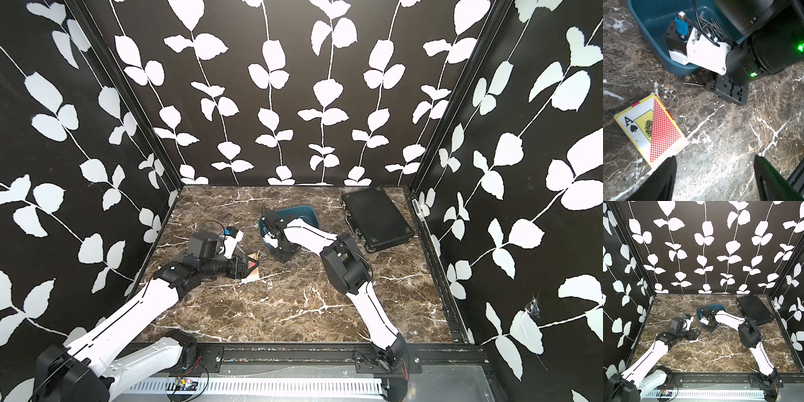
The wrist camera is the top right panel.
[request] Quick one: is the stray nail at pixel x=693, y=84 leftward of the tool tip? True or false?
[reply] True
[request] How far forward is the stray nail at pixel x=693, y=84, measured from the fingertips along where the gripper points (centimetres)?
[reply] 18.3 centimetres
